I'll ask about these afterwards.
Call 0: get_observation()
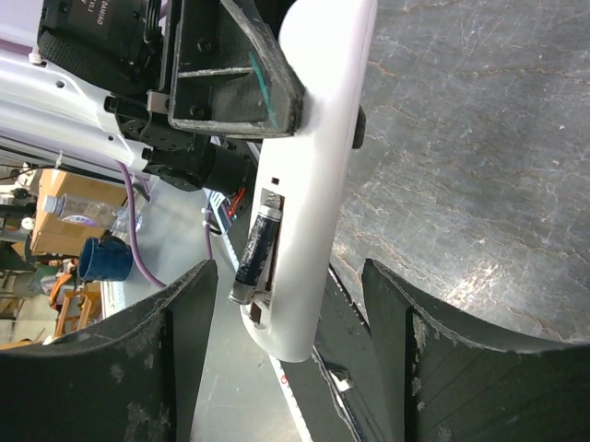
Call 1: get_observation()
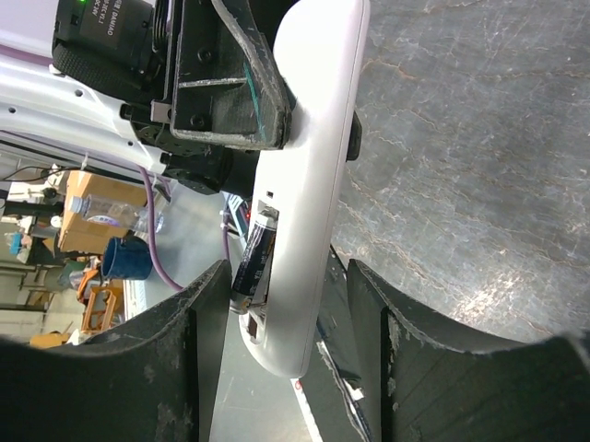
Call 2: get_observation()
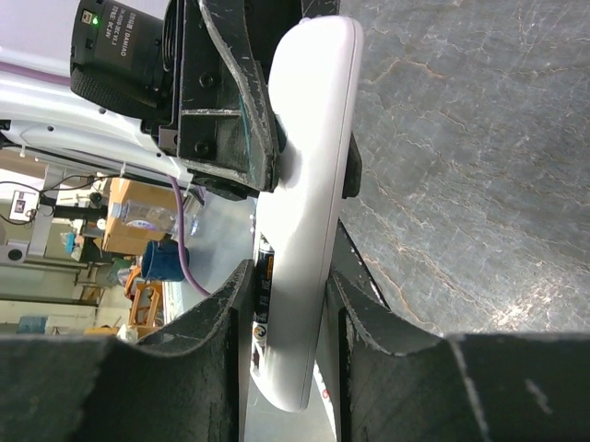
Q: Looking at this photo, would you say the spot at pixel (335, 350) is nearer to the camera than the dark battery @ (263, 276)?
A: Yep
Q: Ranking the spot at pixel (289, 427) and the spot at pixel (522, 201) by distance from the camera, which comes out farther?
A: The spot at pixel (289, 427)
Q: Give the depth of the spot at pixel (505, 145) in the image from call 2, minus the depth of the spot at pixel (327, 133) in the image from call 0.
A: 161 millimetres
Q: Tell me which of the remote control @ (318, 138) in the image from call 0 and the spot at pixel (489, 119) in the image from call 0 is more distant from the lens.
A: The spot at pixel (489, 119) in the image from call 0
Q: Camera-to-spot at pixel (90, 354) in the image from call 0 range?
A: 58 millimetres
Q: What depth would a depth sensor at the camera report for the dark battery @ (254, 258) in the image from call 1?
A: 143 millimetres
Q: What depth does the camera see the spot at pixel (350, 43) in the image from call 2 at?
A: 98 millimetres
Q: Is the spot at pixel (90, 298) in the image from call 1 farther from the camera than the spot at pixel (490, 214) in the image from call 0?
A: Yep
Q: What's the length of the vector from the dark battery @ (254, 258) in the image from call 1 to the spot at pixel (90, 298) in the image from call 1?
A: 3727 millimetres
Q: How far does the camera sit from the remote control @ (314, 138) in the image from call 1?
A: 115 millimetres
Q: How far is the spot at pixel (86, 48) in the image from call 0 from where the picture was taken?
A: 214 millimetres
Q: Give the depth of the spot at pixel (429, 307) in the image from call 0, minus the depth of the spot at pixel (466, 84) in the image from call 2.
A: -228 millimetres
